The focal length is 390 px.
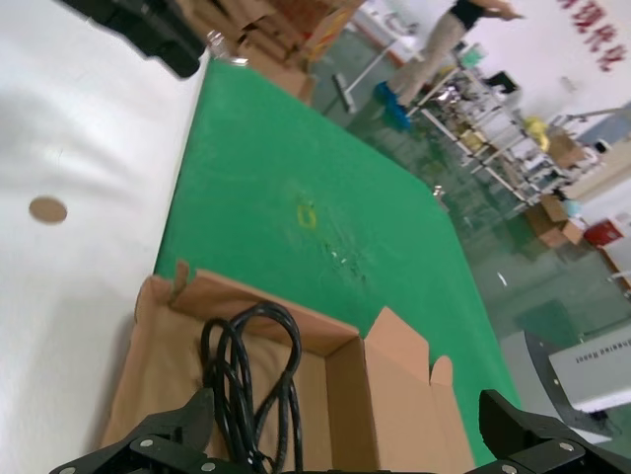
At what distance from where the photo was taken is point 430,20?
4.125 m

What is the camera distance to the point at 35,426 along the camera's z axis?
23.2 centimetres

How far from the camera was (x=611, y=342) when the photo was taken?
1899 mm

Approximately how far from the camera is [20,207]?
29.6 cm

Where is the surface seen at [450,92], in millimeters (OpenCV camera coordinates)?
(1509, -1674, 4380)

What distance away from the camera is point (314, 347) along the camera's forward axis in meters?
0.385

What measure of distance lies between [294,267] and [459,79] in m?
4.560

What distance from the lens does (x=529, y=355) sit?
6.456 ft

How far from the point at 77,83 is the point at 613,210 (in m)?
7.163

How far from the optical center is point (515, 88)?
3.966m

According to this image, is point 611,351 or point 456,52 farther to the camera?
point 456,52

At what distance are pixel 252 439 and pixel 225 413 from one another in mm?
29

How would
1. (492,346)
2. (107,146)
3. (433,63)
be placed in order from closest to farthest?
(107,146), (492,346), (433,63)

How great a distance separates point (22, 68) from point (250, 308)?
0.324 metres

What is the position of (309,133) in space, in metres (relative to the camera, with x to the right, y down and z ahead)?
(-0.015, -0.182, 0.666)

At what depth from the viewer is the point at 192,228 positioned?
389 mm

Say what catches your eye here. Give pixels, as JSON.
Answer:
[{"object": "cord", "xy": [247, 375]}]

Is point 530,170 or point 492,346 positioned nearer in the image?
point 492,346
